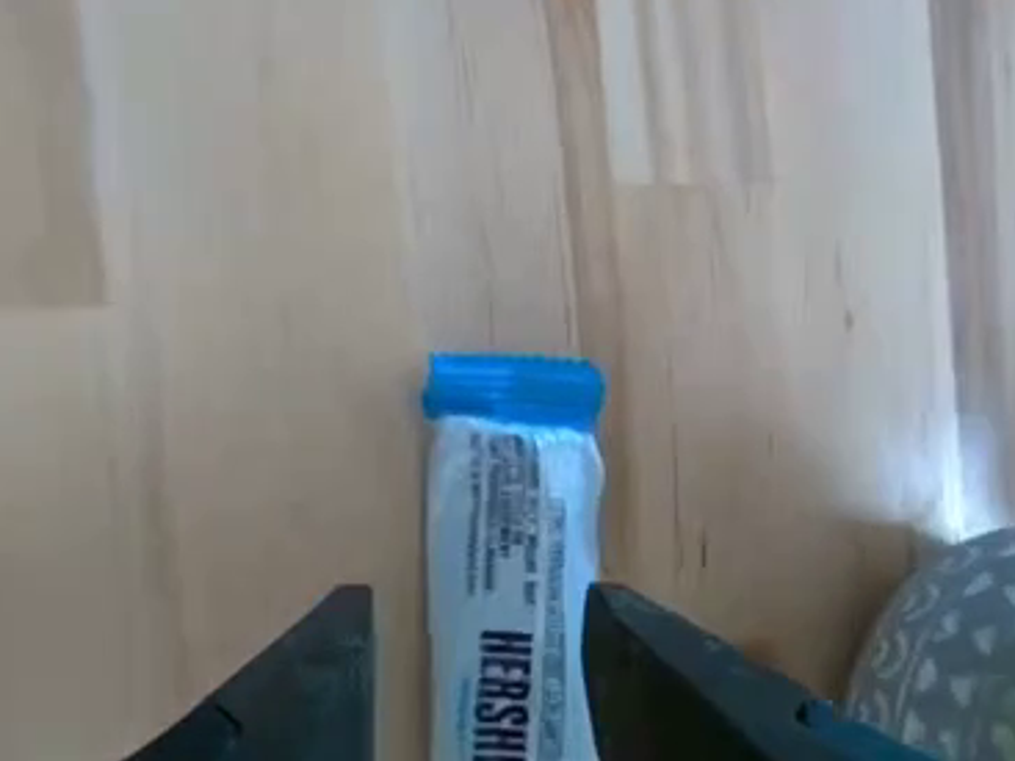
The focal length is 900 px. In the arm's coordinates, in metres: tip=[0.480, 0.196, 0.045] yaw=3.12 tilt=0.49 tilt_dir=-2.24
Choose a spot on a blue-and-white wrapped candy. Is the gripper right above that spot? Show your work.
Blue-and-white wrapped candy: pixel (513, 621)
Where the gripper would land: (381, 580)
Error right in the image ≈ 0.017 m
Error up in the image ≈ -0.006 m
Image right, in the arm's axes = (cos(yaw), sin(yaw)) = (cos(3.12), sin(3.12)) = (-1.000, 0.022)
Image up, in the arm's axes = (-sin(yaw), cos(yaw)) = (-0.022, -1.000)
Move = error right × image right + error up × image up = 0.017 × (-1.000, 0.022) + (-0.006) × (-0.022, -1.000) = (-0.017, 0.006) m
Target = tip + move = (0.480, 0.196) + (-0.017, 0.006) = (0.463, 0.202) m
Distance to move = √((-0.017)² + 0.006²) = 0.018 m
Lined up (within 0.02 m)? 0.018 < 0.02, so yes
